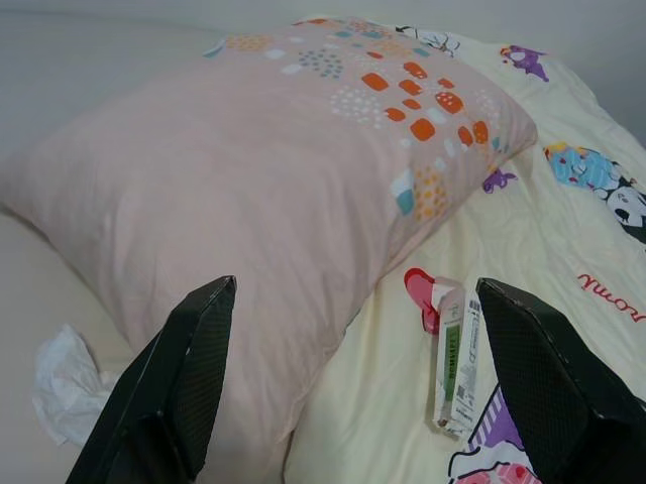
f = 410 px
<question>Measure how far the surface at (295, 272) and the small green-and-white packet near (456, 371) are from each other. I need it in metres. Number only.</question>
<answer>0.173</answer>
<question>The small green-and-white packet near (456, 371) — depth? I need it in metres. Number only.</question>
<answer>0.359</answer>
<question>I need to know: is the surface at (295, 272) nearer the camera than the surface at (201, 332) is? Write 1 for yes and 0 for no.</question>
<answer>0</answer>
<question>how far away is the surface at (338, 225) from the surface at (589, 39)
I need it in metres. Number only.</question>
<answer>0.880</answer>
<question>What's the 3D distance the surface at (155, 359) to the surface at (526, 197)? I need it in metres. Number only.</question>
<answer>0.611</answer>
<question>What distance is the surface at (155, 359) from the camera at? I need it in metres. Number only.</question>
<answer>0.076</answer>
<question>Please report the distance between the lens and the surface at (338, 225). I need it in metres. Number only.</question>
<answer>0.338</answer>
